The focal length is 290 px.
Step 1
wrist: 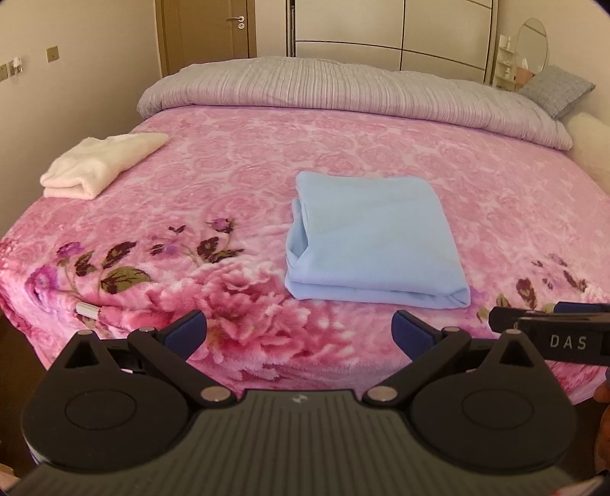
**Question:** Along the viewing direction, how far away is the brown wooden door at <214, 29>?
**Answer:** Maybe 168.1 cm.

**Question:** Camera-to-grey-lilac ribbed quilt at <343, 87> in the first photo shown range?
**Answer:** Around 89.3 cm.

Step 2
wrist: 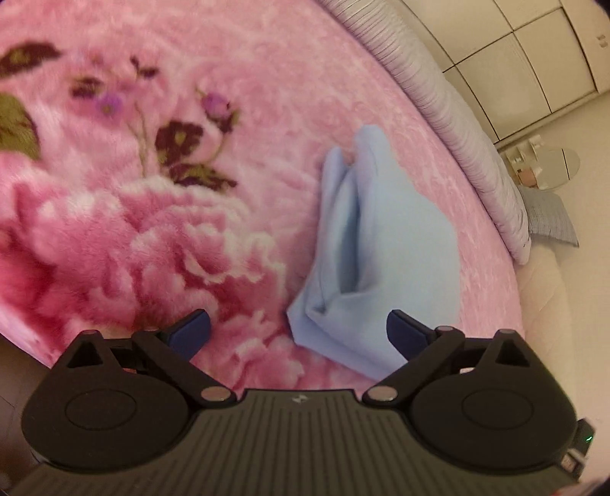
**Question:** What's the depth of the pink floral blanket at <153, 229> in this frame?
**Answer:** Estimated at 13.2 cm.

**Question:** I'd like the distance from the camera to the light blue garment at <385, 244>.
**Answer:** 19.8 cm.

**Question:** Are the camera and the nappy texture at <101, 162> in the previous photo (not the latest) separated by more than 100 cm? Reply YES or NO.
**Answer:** NO

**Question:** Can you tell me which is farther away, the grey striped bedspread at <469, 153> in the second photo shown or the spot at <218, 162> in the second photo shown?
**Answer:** the grey striped bedspread at <469, 153> in the second photo shown

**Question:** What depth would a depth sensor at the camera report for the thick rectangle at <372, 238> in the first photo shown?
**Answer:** Roughly 33.2 cm.

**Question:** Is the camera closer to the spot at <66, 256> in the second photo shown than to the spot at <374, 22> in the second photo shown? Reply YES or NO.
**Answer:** YES

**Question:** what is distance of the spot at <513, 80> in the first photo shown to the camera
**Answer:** Depth: 129.2 cm.

